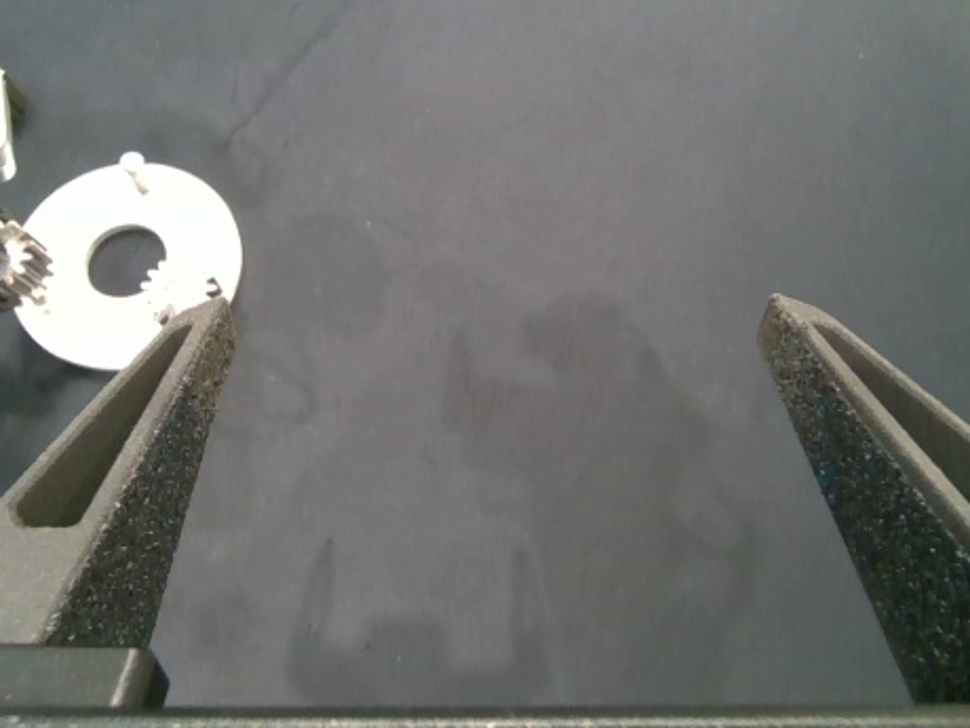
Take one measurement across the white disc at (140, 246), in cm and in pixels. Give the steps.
Actual size ≈ 13.6 cm
Opposite edges: (22, 321), (218, 197)
Size in pixels = √((218 - 22)² + (321 - 197)²) = 232 px
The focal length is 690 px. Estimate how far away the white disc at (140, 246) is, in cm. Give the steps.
Distance = focal length × actual size / size in pixels = 690 × 13.6 / 232 = 40.4 cm
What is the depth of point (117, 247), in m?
0.425
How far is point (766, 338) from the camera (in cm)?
12.4
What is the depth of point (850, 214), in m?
0.455
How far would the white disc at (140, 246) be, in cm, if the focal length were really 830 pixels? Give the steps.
Distance = focal length × actual size / size in pixels = 830 × 13.6 / 232 = 48.7 cm
